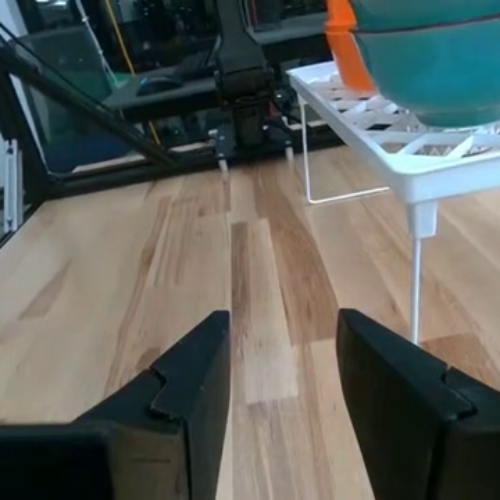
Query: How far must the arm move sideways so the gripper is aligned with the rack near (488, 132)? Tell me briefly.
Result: 11.0 centimetres right to line up with the rack near (488, 132).
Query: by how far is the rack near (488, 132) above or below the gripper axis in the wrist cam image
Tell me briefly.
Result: About 3.3 centimetres up.
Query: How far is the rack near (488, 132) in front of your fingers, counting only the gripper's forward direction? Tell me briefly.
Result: Something like 13.4 centimetres.
